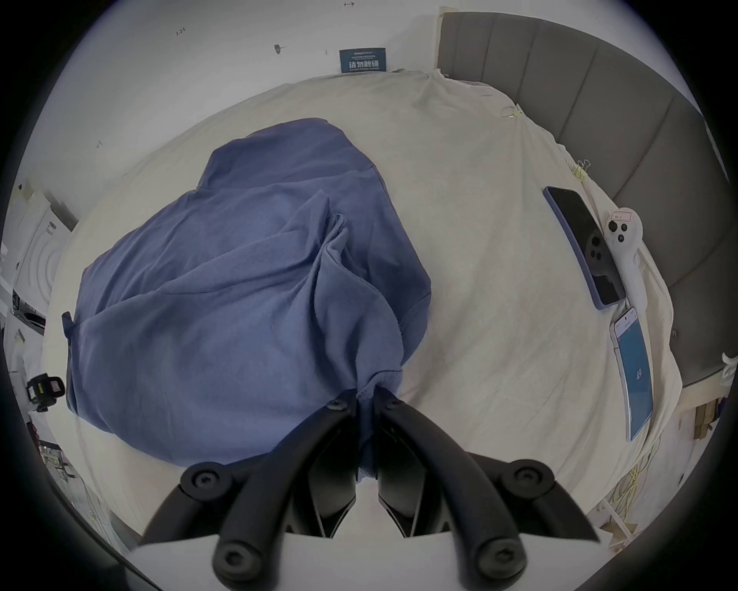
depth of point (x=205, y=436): 0.126 meters
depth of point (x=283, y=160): 0.218 meters
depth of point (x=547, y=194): 0.194 meters
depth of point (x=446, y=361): 0.140 meters
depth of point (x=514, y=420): 0.119 meters
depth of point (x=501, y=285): 0.158 meters
